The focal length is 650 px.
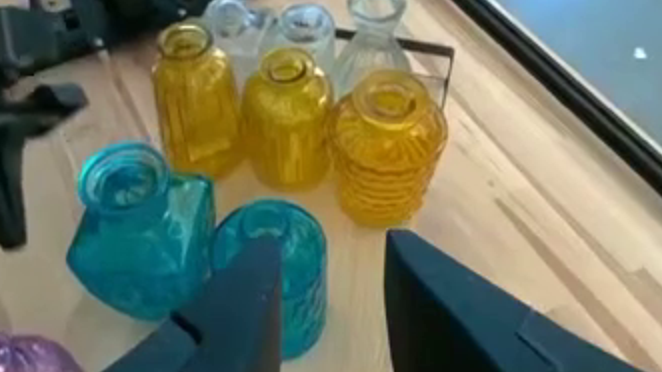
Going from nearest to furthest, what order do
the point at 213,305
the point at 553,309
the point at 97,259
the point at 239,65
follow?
the point at 213,305
the point at 97,259
the point at 239,65
the point at 553,309

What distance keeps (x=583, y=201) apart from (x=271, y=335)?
0.61m

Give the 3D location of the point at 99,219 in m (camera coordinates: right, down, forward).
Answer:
(-0.117, 0.017, 0.320)

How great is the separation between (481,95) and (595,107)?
0.373 feet

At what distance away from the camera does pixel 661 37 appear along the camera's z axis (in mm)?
2016

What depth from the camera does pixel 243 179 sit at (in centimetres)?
47.4

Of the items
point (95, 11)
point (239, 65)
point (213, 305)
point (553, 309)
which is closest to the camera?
point (213, 305)

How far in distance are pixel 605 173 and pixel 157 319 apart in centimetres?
47.1

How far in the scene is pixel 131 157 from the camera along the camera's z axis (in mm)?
324

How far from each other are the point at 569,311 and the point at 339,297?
0.25m

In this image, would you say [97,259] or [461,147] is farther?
[461,147]

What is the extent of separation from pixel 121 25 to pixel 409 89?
0.50 metres

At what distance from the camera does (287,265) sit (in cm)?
33.1

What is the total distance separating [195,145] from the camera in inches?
17.59

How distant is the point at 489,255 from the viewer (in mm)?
606

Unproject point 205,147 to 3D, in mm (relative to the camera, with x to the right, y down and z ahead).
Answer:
(-89, -27, 448)

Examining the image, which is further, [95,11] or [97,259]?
[95,11]

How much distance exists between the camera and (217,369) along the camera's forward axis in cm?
6.3

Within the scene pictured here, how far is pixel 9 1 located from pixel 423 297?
0.89 meters

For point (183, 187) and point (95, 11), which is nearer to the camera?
point (183, 187)

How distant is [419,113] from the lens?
15.17 inches

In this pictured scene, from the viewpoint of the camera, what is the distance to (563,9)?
82.72 inches

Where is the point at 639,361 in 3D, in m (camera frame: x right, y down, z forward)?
(0.244, 0.139, 0.550)
